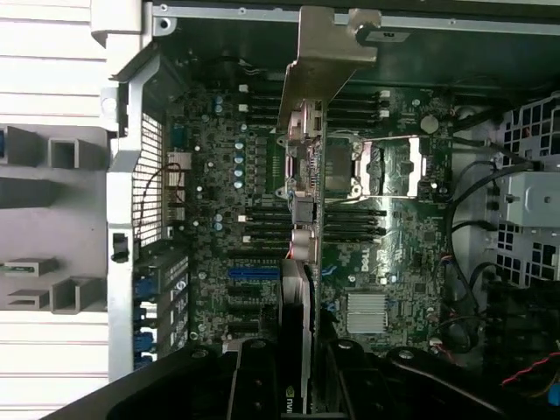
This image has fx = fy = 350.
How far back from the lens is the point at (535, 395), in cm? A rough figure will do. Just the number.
32
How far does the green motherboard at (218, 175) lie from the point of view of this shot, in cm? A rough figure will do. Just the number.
37
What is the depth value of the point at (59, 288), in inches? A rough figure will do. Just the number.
14
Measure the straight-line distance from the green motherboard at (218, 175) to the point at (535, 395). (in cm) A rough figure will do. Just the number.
37
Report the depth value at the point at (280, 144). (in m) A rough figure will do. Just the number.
0.37
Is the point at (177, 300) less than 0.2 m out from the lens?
no
